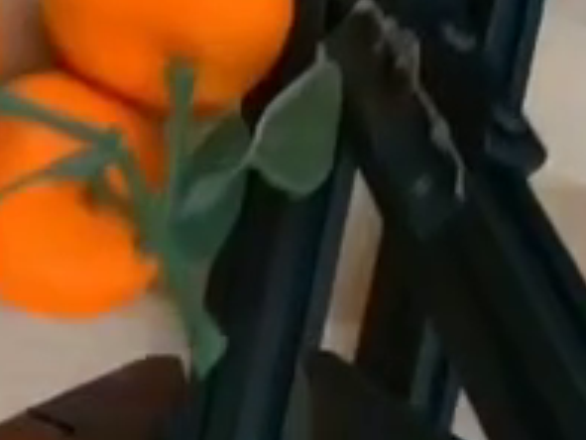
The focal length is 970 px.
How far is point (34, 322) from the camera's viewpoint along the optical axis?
19.0 cm

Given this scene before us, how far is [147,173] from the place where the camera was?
16.9 cm

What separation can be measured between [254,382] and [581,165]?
0.149 metres

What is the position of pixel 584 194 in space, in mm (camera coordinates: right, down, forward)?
(90, -8, 319)

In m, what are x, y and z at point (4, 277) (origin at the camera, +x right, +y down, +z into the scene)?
(-0.050, 0.010, 0.162)

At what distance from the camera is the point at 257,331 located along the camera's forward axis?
0.212 meters

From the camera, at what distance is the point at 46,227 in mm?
159

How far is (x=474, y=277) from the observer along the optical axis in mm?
181

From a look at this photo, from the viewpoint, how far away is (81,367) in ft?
0.655

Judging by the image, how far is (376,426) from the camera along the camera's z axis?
0.084m

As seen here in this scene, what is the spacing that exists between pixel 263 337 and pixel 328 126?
5.0cm

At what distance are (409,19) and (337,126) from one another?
0.025m

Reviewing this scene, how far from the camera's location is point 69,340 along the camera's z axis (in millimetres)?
197

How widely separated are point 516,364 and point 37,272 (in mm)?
86

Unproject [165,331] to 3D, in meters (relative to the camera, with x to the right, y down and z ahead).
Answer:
(-0.029, 0.025, 0.212)

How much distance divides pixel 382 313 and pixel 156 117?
0.345 feet

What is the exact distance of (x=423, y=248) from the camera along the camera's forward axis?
0.608 feet
